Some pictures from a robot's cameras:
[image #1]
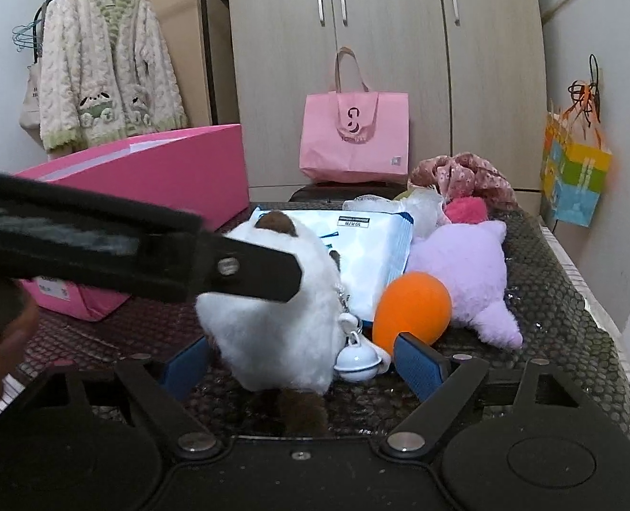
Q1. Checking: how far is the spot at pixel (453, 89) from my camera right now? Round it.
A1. Close to 0.97 meters.

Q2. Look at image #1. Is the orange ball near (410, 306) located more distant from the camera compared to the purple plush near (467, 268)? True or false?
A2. false

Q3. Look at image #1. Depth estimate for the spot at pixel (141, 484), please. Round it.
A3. About 0.04 meters from the camera.

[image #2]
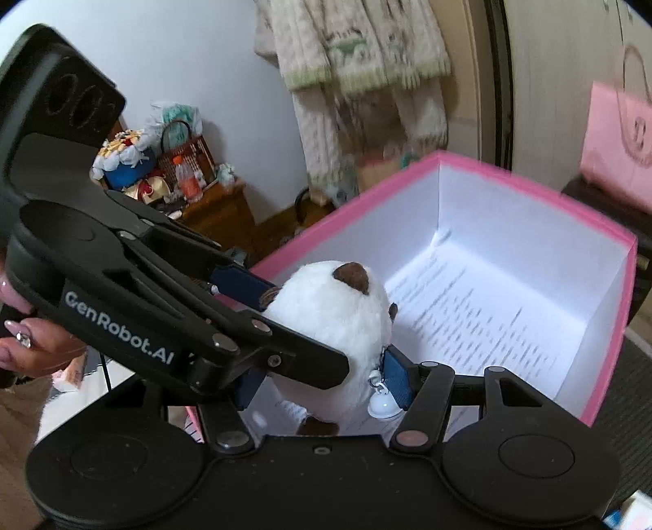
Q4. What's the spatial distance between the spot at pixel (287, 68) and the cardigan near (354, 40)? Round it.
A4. Roughly 0.21 meters.

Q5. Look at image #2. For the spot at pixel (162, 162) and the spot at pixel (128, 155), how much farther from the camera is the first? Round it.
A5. My estimate is 0.18 meters.

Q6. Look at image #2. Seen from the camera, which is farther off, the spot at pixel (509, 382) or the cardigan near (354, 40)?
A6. The cardigan near (354, 40) is further away.

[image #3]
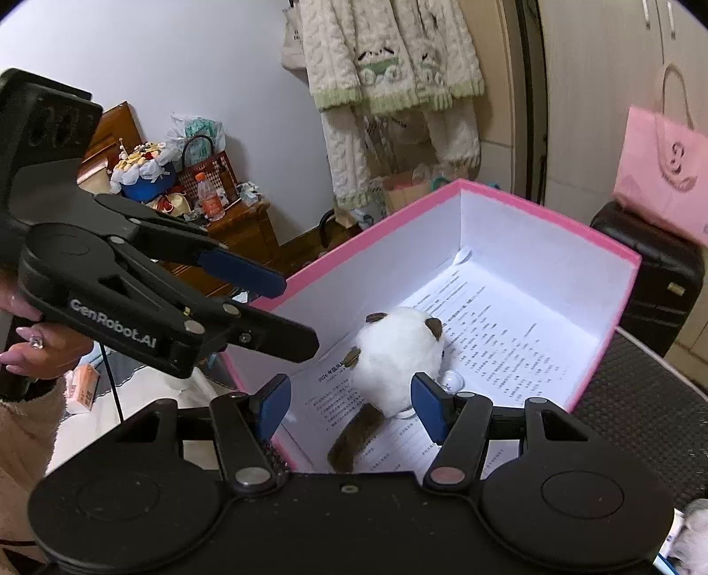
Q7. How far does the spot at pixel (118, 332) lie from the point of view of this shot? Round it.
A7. It's about 0.09 meters away.

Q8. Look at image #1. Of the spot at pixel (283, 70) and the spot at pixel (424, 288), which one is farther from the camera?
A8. My answer is the spot at pixel (283, 70).

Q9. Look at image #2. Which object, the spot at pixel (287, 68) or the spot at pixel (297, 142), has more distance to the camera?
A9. Farther: the spot at pixel (297, 142)

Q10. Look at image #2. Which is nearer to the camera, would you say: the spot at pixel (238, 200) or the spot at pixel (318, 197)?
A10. It looks like the spot at pixel (238, 200) is nearer.

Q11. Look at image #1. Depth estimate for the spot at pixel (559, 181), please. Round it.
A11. Estimated at 0.68 meters.

